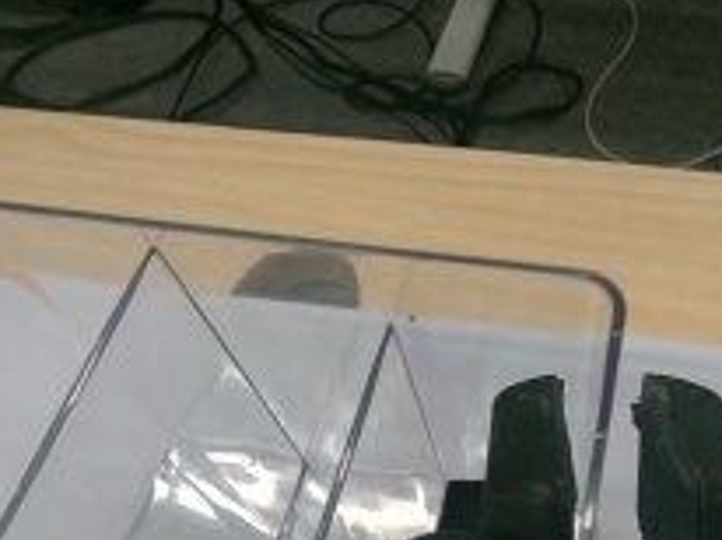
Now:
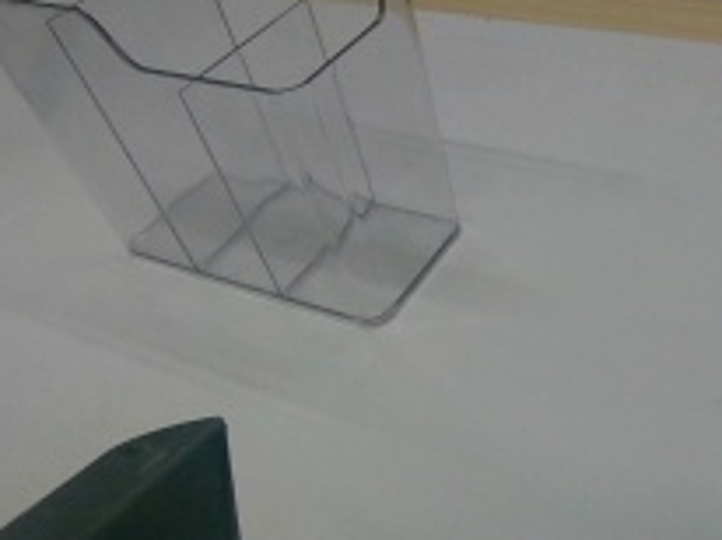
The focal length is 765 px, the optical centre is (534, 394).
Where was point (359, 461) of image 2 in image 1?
out of view
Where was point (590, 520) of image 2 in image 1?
out of view
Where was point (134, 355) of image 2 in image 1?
out of view
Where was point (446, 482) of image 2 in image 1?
out of view
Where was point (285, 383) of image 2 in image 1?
out of view
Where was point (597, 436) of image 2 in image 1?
out of view
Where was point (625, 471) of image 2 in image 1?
out of view
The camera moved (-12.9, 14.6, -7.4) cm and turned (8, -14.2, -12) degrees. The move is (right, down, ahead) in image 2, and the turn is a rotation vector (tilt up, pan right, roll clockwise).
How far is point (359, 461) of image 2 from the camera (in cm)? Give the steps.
Same point in image 1: out of view, so can't triangulate
Estimated depth ≈ 22.3 cm
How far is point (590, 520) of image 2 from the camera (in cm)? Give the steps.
Same point in image 1: out of view, so can't triangulate
Estimated depth ≈ 20.2 cm
